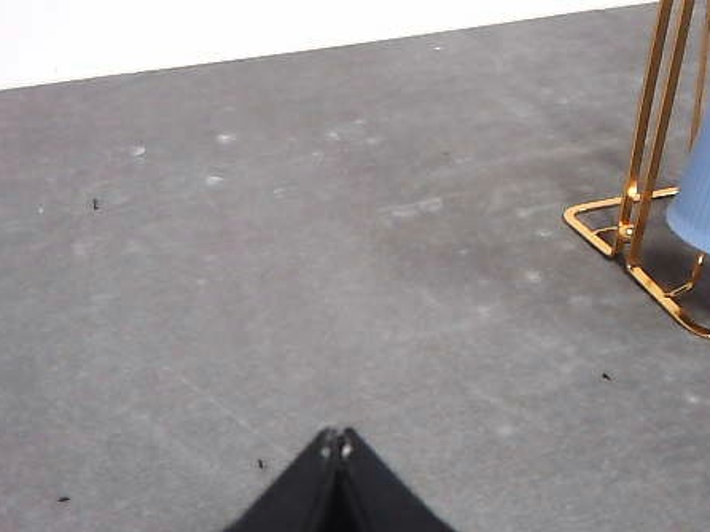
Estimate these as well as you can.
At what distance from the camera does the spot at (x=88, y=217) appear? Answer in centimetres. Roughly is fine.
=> 45 cm
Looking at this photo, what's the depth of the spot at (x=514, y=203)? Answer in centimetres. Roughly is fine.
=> 44 cm
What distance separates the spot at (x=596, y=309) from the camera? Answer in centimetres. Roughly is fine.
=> 34 cm
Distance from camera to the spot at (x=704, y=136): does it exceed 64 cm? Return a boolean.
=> false
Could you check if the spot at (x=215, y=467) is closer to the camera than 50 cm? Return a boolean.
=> true
